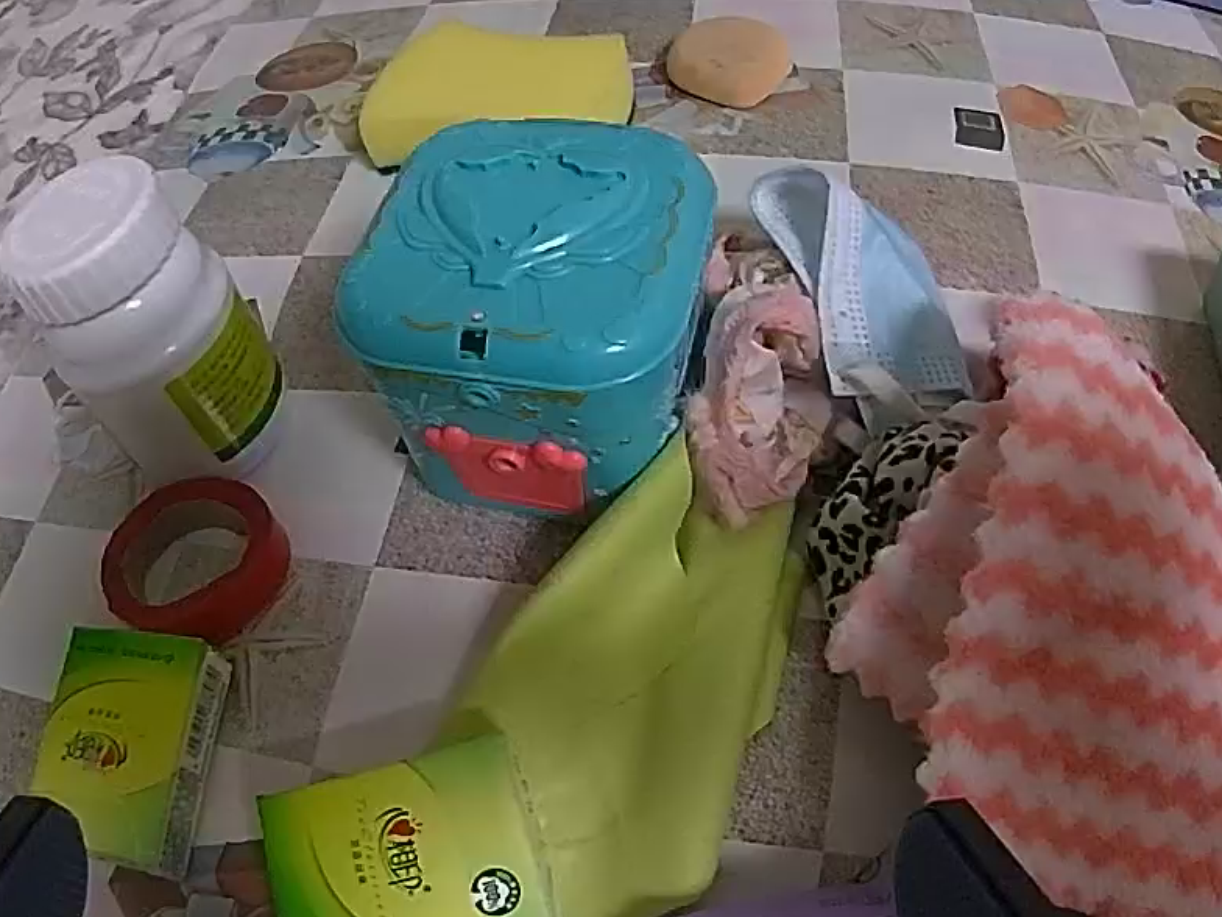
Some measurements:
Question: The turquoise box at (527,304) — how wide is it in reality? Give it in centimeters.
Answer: About 8.1 cm.

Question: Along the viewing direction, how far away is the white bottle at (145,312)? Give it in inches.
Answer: About 9.4 in.

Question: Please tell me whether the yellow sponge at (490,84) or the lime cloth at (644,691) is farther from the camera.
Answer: The yellow sponge.

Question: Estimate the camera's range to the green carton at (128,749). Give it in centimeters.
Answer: About 23.4 cm.

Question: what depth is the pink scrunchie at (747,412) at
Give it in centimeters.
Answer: About 23.5 cm.

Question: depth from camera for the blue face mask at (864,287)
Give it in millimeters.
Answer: About 239 mm.

